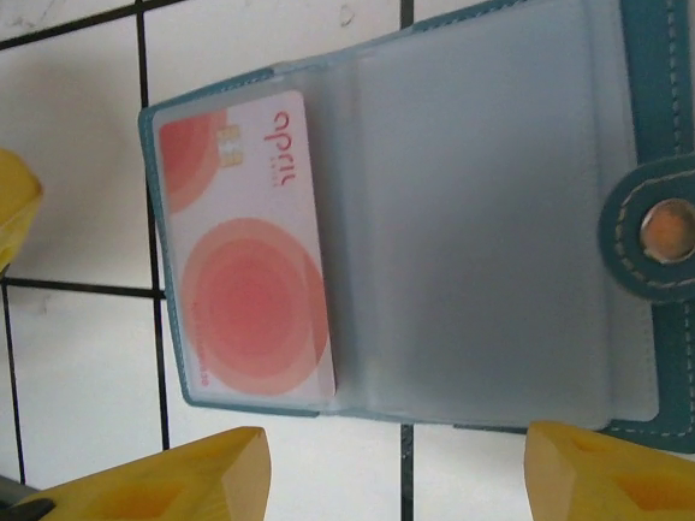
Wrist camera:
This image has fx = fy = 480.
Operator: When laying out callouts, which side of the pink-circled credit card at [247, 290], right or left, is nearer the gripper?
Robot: right
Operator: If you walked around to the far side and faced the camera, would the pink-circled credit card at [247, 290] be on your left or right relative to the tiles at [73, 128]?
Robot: left
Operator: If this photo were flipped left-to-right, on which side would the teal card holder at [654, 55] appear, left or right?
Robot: left
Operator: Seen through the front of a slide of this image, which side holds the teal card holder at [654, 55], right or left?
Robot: right
